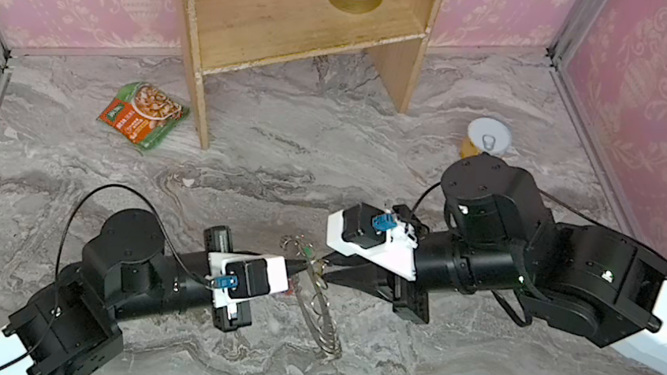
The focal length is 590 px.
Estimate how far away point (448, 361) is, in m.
0.835
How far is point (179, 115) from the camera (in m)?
1.115
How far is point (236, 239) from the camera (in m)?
0.962
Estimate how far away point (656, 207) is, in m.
0.987
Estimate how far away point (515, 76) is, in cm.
119.7
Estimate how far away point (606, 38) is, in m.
1.134
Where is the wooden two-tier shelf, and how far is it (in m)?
(255, 24), 0.985 m
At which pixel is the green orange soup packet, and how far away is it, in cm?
(143, 114), 111.1 cm
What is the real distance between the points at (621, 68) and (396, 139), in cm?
43.6
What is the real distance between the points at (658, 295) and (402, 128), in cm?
67.4
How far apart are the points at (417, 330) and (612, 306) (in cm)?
46.7
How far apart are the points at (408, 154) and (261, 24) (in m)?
0.363
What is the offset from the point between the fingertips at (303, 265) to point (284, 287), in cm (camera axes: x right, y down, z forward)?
-2.7, -0.9, -10.7
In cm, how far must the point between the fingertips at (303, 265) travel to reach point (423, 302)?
12.6
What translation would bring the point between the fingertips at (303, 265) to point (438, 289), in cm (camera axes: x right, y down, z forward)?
11.8, 0.1, -8.1
